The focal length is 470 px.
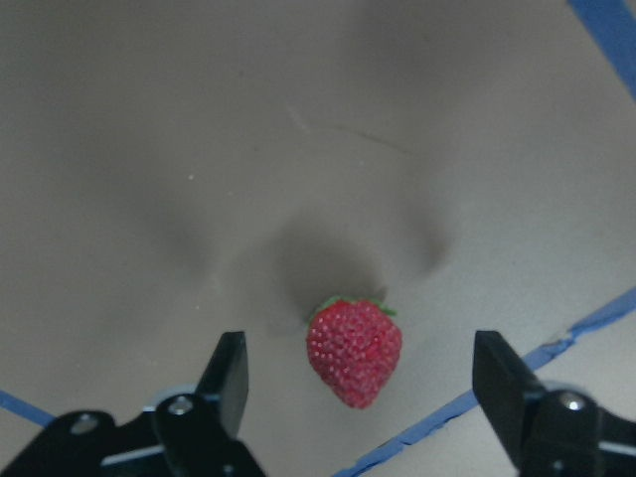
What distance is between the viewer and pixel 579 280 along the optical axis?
0.159m

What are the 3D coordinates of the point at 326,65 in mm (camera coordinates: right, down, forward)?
(0, -45, 121)

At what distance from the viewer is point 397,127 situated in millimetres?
130

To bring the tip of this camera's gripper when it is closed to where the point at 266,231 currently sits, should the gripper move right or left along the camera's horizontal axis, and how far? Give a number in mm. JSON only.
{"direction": "left", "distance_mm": 30}

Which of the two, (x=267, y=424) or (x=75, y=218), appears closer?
(x=75, y=218)

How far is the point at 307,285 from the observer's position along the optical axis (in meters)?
0.158

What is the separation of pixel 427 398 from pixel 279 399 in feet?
0.197

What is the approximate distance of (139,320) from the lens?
165 mm

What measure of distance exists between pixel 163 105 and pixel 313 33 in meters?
0.045

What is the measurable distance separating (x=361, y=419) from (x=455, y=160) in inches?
4.64

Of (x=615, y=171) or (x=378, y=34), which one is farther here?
(x=615, y=171)

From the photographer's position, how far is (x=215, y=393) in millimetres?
114

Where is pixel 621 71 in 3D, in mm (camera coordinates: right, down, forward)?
(79, -44, 123)

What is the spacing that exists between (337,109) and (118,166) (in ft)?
0.215

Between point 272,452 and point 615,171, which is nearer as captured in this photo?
point 615,171

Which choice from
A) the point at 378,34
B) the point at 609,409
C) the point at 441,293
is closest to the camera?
the point at 378,34

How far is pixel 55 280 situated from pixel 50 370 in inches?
1.76

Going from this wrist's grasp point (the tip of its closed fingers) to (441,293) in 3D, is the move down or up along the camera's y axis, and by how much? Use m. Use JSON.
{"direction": "up", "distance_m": 0.019}

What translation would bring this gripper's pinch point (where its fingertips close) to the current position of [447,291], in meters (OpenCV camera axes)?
(0.031, -0.020, 0.001)

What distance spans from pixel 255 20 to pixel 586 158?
10.1 centimetres

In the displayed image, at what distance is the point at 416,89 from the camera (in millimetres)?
125

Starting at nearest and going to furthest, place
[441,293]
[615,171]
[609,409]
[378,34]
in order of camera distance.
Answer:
[378,34]
[615,171]
[441,293]
[609,409]

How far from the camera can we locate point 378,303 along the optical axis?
0.162 m

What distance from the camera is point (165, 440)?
92mm

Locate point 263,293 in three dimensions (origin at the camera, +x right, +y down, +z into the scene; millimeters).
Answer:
(-21, 19, 159)

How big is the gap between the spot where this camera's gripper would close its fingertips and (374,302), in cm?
1.7

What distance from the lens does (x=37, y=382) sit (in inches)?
7.11
